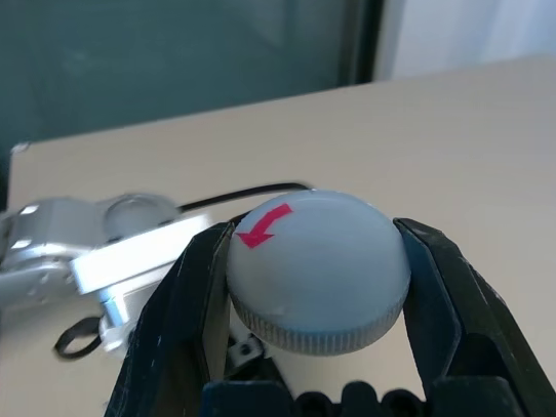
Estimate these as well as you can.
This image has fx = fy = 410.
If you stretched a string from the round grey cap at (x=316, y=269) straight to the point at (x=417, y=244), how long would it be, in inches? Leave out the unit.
1.1
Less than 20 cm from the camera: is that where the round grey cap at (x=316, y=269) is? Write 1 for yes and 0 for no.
1
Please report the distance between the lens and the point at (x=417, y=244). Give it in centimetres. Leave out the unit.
11.2
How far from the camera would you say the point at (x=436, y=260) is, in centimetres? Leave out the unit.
10.1
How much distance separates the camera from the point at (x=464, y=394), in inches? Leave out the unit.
2.4
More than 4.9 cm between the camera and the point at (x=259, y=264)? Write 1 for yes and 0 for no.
1
